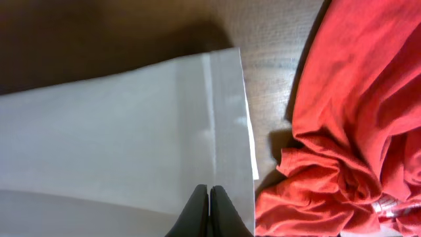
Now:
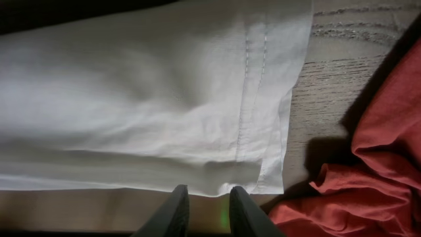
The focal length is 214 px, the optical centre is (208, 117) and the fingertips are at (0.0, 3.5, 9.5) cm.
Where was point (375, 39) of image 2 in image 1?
[285, 66]
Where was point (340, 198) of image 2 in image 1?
[298, 176]
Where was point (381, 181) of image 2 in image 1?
[317, 156]
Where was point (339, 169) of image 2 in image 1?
[289, 150]
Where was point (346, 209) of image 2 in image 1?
[305, 185]
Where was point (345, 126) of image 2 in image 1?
[288, 120]
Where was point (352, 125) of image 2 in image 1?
[292, 119]
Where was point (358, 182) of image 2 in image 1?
[303, 159]
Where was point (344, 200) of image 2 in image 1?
[301, 177]
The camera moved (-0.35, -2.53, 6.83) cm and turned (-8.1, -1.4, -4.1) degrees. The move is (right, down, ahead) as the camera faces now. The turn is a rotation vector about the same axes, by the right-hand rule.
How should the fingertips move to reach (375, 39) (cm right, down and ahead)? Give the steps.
In image 1: (285, 66)
Lens distortion: small
Without the rotation = (285, 66) rotated by (8.1, 1.4, 4.1) degrees = (299, 38)
Shift in x = 299 − 375 = -76 px
Pixels from centre = 299 − 208 = 91 px
Depth = (focal length × move right − pixels from centre × move ahead) ÷ shift = (214 × (-0.35) − 91 × 6.83) ÷ (-76) = (-74.9 − 621.53) ÷ (-76) = -696.43 ÷ (-76) = 9.2 cm
Right of the camera = (x − centre x) × depth ÷ focal length = (375 − 208) × 9.2 ÷ 214 = 7.2 cm
Down from the camera = (y − centre y) × depth ÷ focal length = (39 − 117) × 9.2 ÷ 214 = -3.4 cm
From the fingertips = (right, down, depth) − fingertips = (7.2, -3.4, 9.2) − (0.0, 3.5, 9.5) = (7.2, -6.9, -0.3) cm
Is that point where the fingertips would close? no
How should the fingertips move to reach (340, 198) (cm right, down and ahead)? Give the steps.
In image 1: (298, 176)
Lens distortion: small
Without the rotation = (298, 176) rotated by (8.1, 1.4, 4.1) degrees = (298, 151)
Shift in y = 151 − 198 = -47 px
Pixels from centre = 151 − 117 = 34 px
Depth = (focal length × move down − pixels from centre × move ahead) ÷ shift = (214 × (-2.53) − 34 × 6.83) ÷ (-47) = (-541.42 − 232.22) ÷ (-47) = -773.64 ÷ (-47) = 16.5 cm
Right of the camera = (x − centre x) × depth ÷ focal length = (340 − 208) × 16.5 ÷ 214 = 10.2 cm
Down from the camera = (y − centre y) × depth ÷ focal length = (198 − 117) × 16.5 ÷ 214 = 6.2 cm
From the fingertips = (right, down, depth) − fingertips = (10.2, 6.2, 16.5) − (0.0, 3.5, 9.5) = (10.2, 2.7, 7.0) cm
Is that point where the fingertips would close? no
